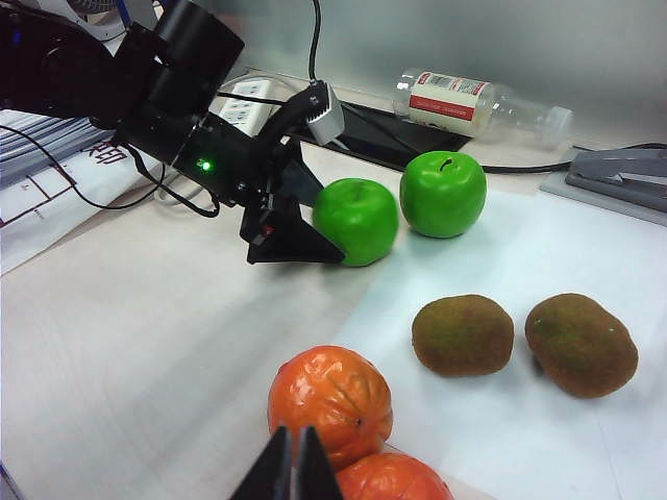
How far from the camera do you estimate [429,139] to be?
22.76 inches

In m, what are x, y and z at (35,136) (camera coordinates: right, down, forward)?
(-0.382, -0.140, 0.599)

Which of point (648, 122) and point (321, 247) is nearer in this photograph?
point (321, 247)

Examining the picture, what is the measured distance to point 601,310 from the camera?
313 mm

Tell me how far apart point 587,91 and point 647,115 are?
0.213ft

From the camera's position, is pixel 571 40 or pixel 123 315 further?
pixel 571 40

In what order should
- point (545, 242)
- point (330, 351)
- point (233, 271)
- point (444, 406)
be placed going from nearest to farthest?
point (330, 351) < point (444, 406) < point (545, 242) < point (233, 271)

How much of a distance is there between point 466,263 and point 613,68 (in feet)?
0.862

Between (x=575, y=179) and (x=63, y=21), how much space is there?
0.459 metres

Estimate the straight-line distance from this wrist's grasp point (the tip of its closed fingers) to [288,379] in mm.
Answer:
194

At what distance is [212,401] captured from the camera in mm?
361

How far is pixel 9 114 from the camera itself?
624 millimetres

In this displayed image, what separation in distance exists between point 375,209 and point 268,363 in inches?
6.11

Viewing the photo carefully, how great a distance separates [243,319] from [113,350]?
0.114 meters

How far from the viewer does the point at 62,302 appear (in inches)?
18.33

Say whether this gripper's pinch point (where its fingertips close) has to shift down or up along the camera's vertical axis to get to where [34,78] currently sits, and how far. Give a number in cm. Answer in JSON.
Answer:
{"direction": "up", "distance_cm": 14.3}

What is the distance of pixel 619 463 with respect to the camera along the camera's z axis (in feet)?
0.949

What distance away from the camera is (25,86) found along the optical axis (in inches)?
11.59

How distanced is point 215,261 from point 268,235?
0.136 meters

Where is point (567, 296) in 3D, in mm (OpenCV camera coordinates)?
(158, 33, 329)

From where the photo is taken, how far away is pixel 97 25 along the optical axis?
0.884m

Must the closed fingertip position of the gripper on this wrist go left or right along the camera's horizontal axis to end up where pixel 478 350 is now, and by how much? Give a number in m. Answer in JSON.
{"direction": "right", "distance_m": 0.102}

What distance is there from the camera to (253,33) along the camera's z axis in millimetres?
798

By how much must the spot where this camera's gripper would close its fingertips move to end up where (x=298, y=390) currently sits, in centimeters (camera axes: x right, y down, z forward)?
(-1.5, 4.6, 18.1)

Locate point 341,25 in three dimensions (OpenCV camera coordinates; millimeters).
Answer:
(2, -315, 673)

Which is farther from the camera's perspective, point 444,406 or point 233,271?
point 233,271

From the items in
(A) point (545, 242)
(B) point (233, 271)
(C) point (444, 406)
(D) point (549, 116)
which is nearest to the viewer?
(C) point (444, 406)
